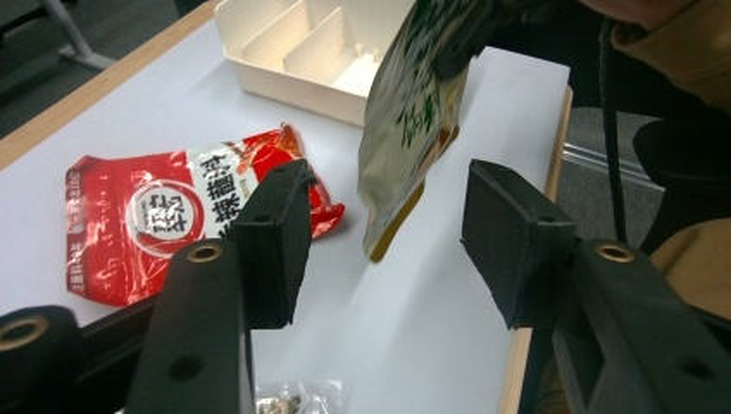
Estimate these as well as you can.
- the point at 438,69 camera range: 19.2 centimetres
- line length the point at 438,69 to the point at 95,40: 213.5 centimetres
- farther from camera (the point at 506,138 vs the point at 257,357): the point at 506,138
